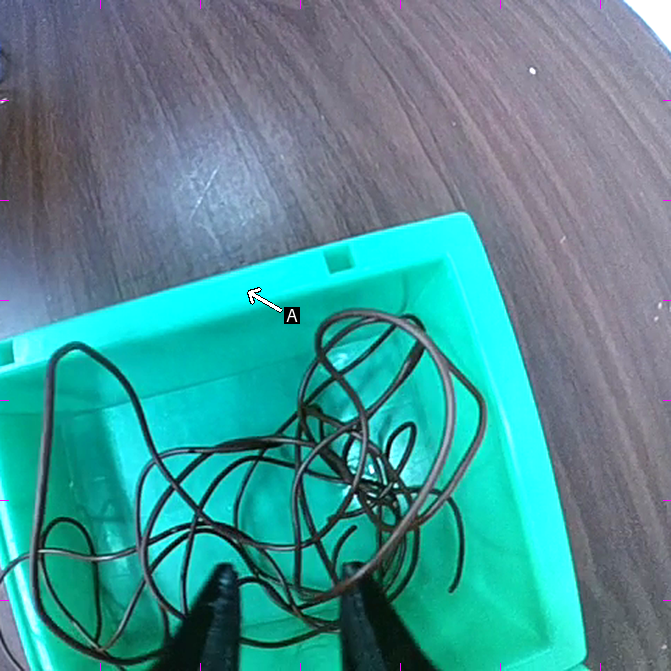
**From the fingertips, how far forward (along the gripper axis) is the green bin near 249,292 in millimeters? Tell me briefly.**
Around 40 millimeters to go.

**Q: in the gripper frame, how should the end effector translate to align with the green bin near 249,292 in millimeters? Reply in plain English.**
Needs 9 millimeters to the left and 52 millimeters up to point at the green bin near 249,292.

